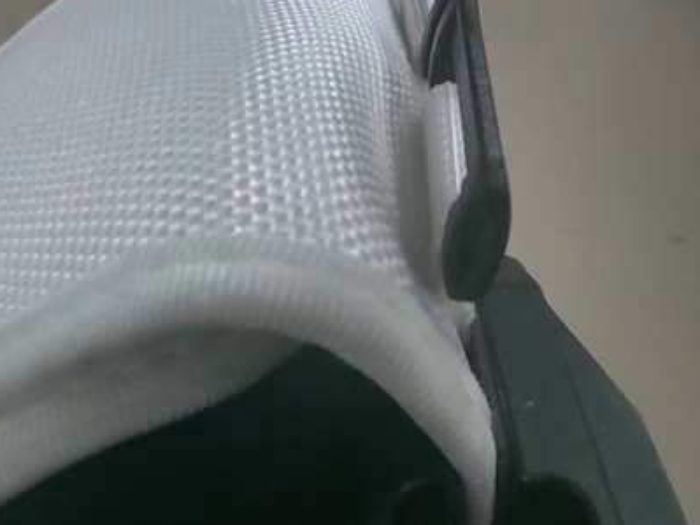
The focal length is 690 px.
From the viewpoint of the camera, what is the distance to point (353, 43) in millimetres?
71

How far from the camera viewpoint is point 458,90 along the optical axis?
0.070m

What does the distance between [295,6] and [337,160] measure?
2.6cm

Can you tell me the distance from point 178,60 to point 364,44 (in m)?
0.020

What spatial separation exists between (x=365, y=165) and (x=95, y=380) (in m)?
0.029

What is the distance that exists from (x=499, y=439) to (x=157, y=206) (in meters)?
0.035

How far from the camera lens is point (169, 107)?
2.63 inches

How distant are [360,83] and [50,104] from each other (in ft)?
0.115

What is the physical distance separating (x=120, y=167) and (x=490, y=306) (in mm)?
38

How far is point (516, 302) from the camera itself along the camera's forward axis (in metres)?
0.070

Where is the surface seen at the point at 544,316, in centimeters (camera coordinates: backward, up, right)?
(-6.9, -0.5, 2.0)

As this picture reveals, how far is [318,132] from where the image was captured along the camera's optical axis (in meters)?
0.062

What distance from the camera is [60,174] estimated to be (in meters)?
0.066

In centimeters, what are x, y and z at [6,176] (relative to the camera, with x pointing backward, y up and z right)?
(-7.0, 0.9, -3.5)

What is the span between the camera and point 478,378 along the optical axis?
0.204ft

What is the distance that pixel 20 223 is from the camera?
0.213ft

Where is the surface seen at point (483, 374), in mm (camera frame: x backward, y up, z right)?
(-63, -10, 12)

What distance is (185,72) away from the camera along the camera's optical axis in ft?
0.231
